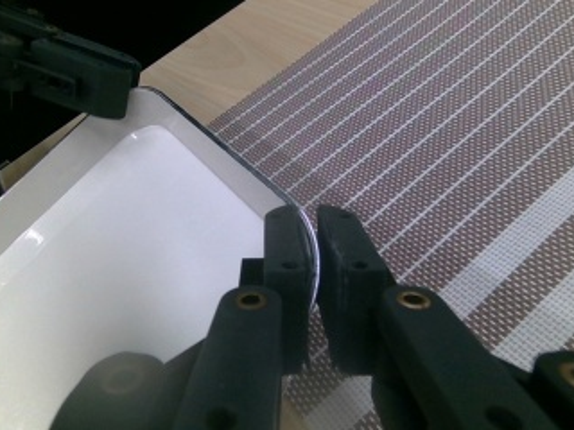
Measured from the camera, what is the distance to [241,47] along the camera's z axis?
262mm

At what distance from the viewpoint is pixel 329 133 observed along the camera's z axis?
191mm

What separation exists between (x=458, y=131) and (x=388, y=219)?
5.3 cm

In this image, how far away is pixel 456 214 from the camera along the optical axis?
5.82 inches

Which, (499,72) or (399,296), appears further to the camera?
(499,72)

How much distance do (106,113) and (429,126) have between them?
0.476 ft

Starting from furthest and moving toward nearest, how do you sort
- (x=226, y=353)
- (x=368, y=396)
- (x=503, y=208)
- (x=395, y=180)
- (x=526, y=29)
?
(x=526, y=29) > (x=395, y=180) > (x=503, y=208) > (x=368, y=396) > (x=226, y=353)

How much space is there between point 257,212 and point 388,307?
102 mm

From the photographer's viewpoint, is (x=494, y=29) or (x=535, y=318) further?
(x=494, y=29)

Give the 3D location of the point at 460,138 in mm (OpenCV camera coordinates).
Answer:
(73, -32, 167)

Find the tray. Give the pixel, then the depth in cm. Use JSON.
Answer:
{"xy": [101, 269], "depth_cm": 17.1}

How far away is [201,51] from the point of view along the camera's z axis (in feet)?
0.901

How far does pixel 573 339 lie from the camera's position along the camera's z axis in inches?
4.53

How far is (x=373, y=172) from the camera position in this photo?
0.556ft

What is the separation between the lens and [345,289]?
0.078 m

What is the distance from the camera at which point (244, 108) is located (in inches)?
8.72

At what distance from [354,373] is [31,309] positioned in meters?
0.162

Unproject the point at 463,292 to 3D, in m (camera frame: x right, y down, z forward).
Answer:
(0.058, 0.026, 0.131)
